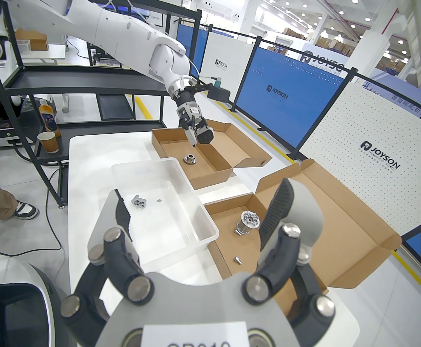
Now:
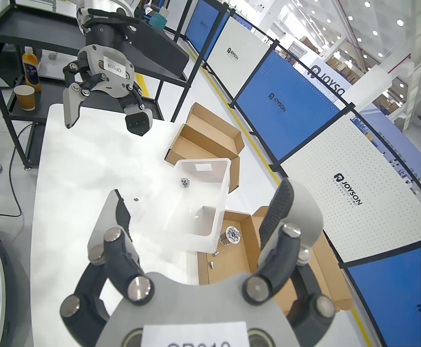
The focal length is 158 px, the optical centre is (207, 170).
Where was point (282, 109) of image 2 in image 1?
[283, 97]
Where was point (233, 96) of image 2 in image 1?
[232, 101]
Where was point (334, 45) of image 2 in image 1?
[318, 26]
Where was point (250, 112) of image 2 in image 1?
[253, 110]
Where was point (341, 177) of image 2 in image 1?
[369, 145]
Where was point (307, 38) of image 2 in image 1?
[289, 28]
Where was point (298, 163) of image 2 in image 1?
[318, 144]
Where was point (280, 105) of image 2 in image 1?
[281, 94]
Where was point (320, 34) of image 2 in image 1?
[301, 21]
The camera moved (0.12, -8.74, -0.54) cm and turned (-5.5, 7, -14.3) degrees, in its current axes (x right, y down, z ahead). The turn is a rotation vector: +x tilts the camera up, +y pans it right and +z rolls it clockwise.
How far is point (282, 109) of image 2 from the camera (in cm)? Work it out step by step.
Match in image 1: (283, 97)
Lens distortion: small
Corrected for the turn = (283, 97) rotated by (5.5, -7, 14.3) degrees = (280, 102)
Parallax in y = 102 - 109 = -7 px, too small to triangulate
Depth by eye ≈ 203.7 cm
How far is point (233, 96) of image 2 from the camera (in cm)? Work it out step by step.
Match in image 1: (232, 101)
Lens distortion: small
Corrected for the turn = (232, 101) rotated by (5.5, -7, 14.3) degrees = (232, 90)
Parallax in y = 90 - 96 = -6 px, too small to triangulate
Depth by eye ≈ 267.2 cm
